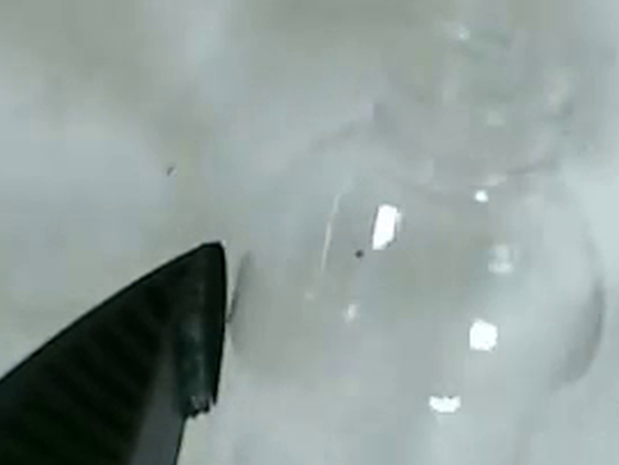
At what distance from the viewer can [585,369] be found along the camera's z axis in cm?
15.4

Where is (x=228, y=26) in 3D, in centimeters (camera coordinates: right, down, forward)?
(-1.0, -2.6, 13.0)

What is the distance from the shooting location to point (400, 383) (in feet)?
0.512

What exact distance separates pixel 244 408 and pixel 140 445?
5.6cm

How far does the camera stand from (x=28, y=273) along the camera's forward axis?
0.150 metres

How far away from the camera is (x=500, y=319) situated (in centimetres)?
14.9

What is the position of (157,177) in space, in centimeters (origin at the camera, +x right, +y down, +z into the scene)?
(-2.1, -0.8, 14.1)

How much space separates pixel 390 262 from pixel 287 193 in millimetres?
18

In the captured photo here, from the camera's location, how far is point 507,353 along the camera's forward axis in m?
0.152

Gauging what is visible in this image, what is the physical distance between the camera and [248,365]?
0.516 ft

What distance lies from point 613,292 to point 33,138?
0.274ft

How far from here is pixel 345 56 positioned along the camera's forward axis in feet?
0.435

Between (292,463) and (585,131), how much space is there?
2.74 inches

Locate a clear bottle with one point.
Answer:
[413,358]

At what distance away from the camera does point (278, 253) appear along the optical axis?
5.80 inches
